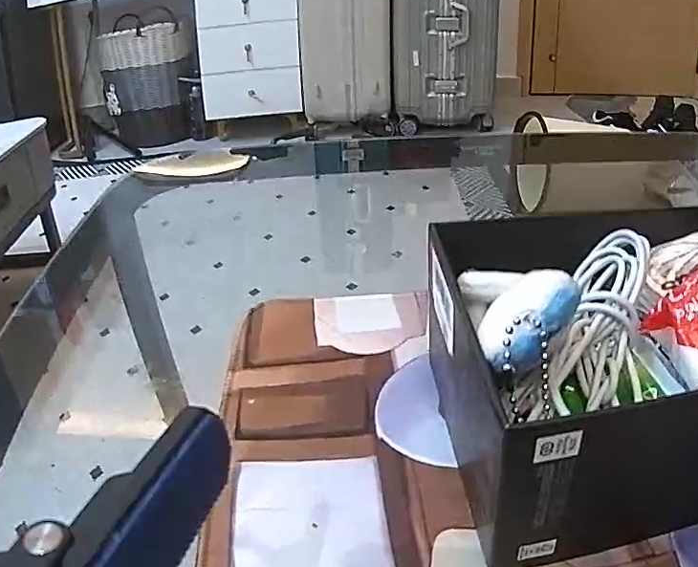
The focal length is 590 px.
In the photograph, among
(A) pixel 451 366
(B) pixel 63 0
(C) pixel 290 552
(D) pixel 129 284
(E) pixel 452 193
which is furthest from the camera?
(B) pixel 63 0

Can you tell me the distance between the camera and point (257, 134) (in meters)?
1.974

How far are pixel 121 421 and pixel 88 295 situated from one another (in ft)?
0.426

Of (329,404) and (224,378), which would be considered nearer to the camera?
(329,404)

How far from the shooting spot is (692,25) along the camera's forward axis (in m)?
2.110

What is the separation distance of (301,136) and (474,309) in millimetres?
1798

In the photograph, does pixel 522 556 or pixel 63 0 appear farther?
pixel 63 0

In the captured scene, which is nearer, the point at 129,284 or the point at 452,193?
the point at 129,284

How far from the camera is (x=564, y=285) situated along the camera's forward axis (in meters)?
0.164

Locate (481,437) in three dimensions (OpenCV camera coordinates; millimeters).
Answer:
(39, 47, 171)

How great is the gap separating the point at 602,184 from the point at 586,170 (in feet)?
0.111

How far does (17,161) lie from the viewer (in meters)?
1.028

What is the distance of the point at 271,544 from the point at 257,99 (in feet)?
6.148

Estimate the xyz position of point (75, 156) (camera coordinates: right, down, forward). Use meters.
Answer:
(-1.071, -0.453, 2.048)

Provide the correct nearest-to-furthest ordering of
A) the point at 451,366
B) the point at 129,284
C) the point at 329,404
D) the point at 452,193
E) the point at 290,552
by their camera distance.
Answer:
1. the point at 290,552
2. the point at 451,366
3. the point at 329,404
4. the point at 129,284
5. the point at 452,193

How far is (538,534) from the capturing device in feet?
0.543

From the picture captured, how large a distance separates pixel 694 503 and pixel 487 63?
1.856 m

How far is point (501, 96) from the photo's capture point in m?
2.302

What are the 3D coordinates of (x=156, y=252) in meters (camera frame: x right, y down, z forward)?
(-0.139, -0.020, 0.407)

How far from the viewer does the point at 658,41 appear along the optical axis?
216.7 cm

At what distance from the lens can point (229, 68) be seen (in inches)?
72.87

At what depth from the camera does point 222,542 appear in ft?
0.650

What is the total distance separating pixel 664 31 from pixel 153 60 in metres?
2.107
